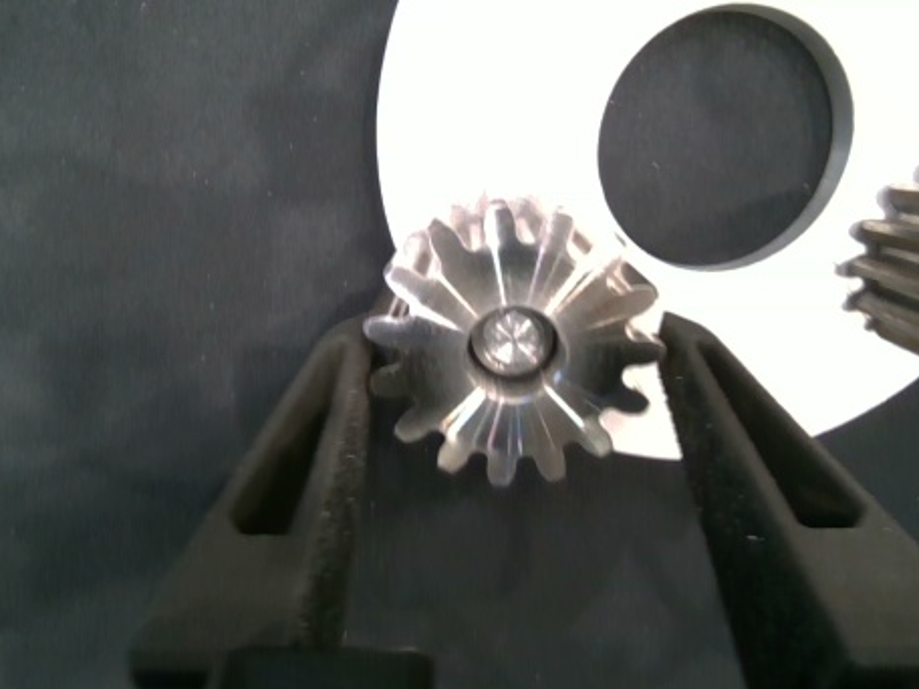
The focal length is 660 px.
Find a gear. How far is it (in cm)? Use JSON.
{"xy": [514, 339], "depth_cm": 10.8}
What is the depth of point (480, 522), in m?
0.163
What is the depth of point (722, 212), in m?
0.138
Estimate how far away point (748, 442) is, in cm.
8.9
